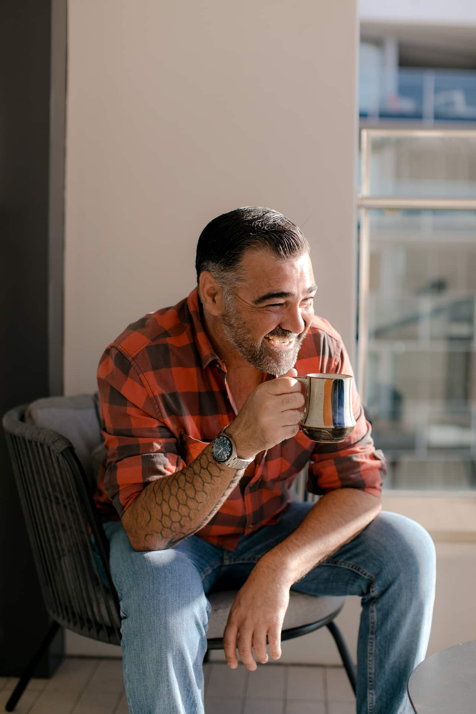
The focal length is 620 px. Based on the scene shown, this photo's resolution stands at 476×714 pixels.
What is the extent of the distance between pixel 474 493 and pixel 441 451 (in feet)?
52.5

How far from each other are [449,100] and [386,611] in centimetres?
1672

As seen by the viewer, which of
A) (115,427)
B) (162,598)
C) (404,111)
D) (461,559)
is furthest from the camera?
(404,111)

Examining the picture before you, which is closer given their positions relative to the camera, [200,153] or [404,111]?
[200,153]

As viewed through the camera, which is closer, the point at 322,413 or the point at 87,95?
the point at 322,413

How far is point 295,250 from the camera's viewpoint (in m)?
1.25

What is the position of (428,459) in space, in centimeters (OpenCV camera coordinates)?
(494, 266, 1609)

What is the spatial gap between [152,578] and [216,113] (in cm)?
138

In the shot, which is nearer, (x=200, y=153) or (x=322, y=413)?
(x=322, y=413)

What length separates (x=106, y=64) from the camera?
189 cm

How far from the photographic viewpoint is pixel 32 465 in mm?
1435

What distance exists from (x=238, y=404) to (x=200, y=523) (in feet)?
1.03

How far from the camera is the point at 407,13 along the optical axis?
13648 millimetres

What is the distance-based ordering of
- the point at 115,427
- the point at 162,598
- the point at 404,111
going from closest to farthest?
1. the point at 162,598
2. the point at 115,427
3. the point at 404,111

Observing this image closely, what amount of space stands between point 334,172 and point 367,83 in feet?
49.9

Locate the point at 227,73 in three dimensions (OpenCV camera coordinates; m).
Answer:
(-0.03, -0.86, 1.88)

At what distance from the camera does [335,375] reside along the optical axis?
3.76 ft

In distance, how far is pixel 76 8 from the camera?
188 centimetres

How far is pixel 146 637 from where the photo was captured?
1.04 meters

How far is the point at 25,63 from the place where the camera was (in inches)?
70.1

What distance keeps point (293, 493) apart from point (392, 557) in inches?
18.2

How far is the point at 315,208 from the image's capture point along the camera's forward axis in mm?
1881

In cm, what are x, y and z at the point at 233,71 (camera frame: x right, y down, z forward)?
(-1, -86, 188)
